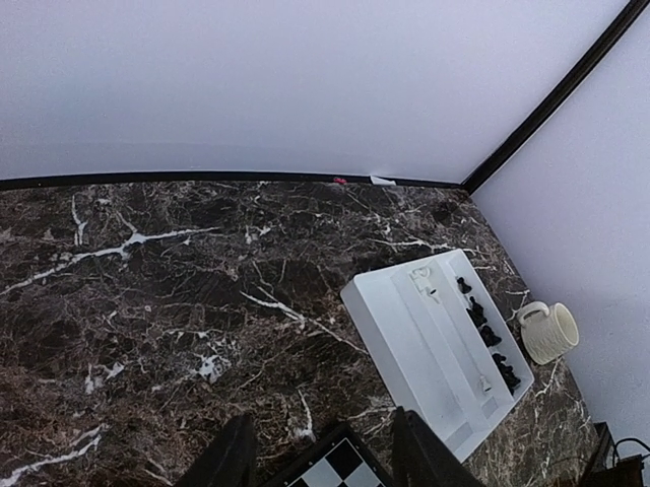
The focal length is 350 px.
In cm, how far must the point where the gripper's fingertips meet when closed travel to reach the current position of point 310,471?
24.2

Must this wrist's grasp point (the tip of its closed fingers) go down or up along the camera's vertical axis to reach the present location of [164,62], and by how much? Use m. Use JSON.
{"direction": "up", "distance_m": 0.249}

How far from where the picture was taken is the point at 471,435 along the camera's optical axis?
1.274 feet

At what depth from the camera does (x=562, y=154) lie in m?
0.665

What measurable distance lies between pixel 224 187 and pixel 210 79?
0.487 ft

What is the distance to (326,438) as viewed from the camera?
0.305m

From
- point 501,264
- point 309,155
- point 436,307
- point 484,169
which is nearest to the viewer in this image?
point 436,307

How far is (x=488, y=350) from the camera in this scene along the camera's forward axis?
1.514ft

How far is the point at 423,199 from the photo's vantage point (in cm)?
67.9

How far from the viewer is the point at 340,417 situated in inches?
13.44

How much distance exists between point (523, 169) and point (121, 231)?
86.0 cm

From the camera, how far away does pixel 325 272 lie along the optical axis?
45.1cm

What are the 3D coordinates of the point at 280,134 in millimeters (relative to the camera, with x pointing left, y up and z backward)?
(51, 159, -483)

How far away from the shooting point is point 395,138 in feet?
1.960

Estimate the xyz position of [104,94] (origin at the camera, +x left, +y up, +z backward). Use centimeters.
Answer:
(23.3, 16.5, -31.0)

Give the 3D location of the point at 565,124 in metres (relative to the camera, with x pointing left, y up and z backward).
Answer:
(-0.588, 0.285, -0.645)

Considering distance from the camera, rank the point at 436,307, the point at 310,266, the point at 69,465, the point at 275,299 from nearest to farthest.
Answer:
the point at 69,465 < the point at 275,299 < the point at 310,266 < the point at 436,307

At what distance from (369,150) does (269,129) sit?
208 millimetres

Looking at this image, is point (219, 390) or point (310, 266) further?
point (310, 266)

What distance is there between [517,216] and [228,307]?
753mm

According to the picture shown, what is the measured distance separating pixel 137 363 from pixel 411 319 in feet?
1.150

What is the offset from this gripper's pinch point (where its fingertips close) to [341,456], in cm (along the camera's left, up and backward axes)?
(-2.2, -15.3, -20.7)

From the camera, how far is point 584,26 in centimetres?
46.9

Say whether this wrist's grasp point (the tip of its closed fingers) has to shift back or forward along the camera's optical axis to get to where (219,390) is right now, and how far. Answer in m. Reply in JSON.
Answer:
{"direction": "forward", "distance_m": 0.212}

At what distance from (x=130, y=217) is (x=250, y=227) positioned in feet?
0.493

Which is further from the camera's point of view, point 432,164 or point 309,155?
point 432,164

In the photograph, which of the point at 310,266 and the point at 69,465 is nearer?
the point at 69,465
